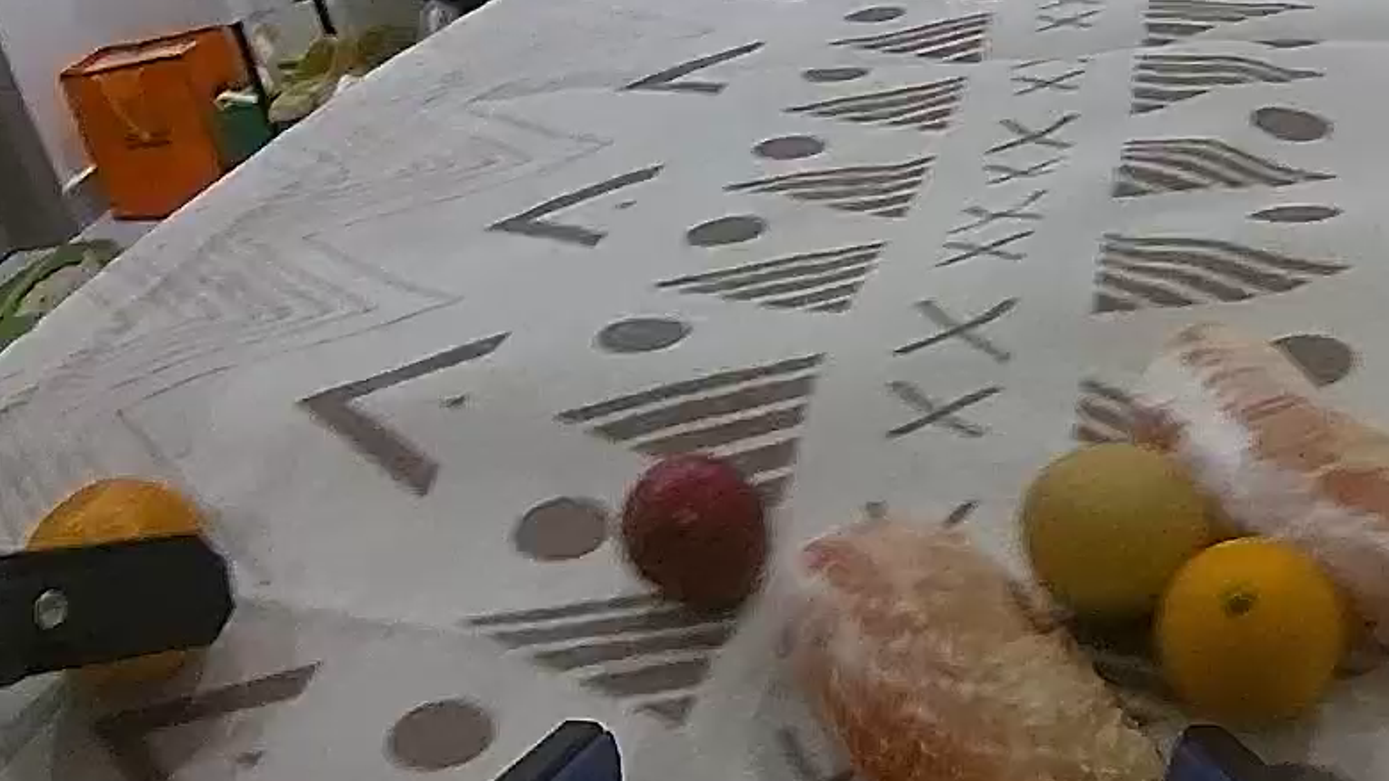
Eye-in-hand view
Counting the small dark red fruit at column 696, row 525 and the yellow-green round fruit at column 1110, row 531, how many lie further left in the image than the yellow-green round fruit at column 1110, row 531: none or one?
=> One
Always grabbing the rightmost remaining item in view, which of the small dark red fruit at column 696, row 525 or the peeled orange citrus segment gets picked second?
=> The small dark red fruit
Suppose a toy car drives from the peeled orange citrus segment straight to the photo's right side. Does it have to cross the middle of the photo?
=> No
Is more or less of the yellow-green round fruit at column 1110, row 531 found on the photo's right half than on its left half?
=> More
